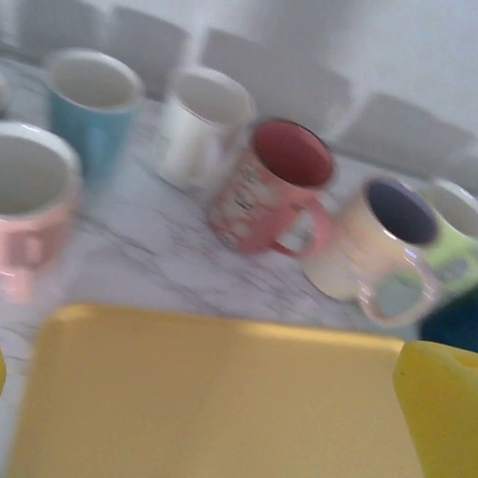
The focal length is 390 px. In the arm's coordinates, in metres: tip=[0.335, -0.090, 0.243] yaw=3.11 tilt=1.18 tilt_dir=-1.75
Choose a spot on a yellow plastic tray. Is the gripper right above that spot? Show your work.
Yellow plastic tray: pixel (140, 393)
Where the gripper would land: (92, 462)
Error right in the image ≈ 0.029 m
Error up in the image ≈ 0.050 m
Image right, in the arm's axes = (cos(yaw), sin(yaw)) = (cos(3.11), sin(3.11)) = (-1.000, 0.032)
Image up, in the arm's axes = (-sin(yaw), cos(yaw)) = (-0.032, -1.000)
Move = error right × image right + error up × image up = 0.029 × (-1.000, 0.032) + 0.050 × (-0.032, -1.000) = (-0.031, -0.049) m
Goal = tip + move = (0.335, -0.090) + (-0.031, -0.049) = (0.304, -0.139) m
Length of the move = √((-0.031)² + (-0.049)²) = 0.058 m
Lined up (within 0.02 m)? 0.058 ≥ 0.02, so no
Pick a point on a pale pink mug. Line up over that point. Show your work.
Pale pink mug: pixel (10, 176)
Where the gripper would land: (92, 462)
Error right in the image ≈ -0.095 m
Error up in the image ≈ 0.162 m
Image right, in the arm's axes = (cos(yaw), sin(yaw)) = (cos(3.11), sin(3.11)) = (-1.000, 0.032)
Image up, in the arm's axes = (-sin(yaw), cos(yaw)) = (-0.032, -1.000)
Move = error right × image right + error up × image up = -0.095 × (-1.000, 0.032) + 0.162 × (-0.032, -1.000) = (0.090, -0.165) m
Goal = tip + move = (0.335, -0.090) + (0.090, -0.165) = (0.425, -0.255) m
Length of the move = √(0.090² + (-0.165)²) = 0.188 m
Lined up already (within 0.02 m)? 0.188 ≥ 0.02, so no
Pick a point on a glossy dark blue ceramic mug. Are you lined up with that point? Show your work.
Glossy dark blue ceramic mug: pixel (477, 323)
Where the gripper would land: (92, 462)
Error right in the image ≈ 0.332 m
Error up in the image ≈ 0.125 m
Image right, in the arm's axes = (cos(yaw), sin(yaw)) = (cos(3.11), sin(3.11)) = (-1.000, 0.032)
Image up, in the arm's axes = (-sin(yaw), cos(yaw)) = (-0.032, -1.000)
Move = error right × image right + error up × image up = 0.332 × (-1.000, 0.032) + 0.125 × (-0.032, -1.000) = (-0.336, -0.114) m
Goal = tip + move = (0.335, -0.090) + (-0.336, -0.114) = (-0.001, -0.204) m
Length of the move = √((-0.336)² + (-0.114)²) = 0.355 m
Lined up (within 0.02 m)? 0.355 ≥ 0.02, so no
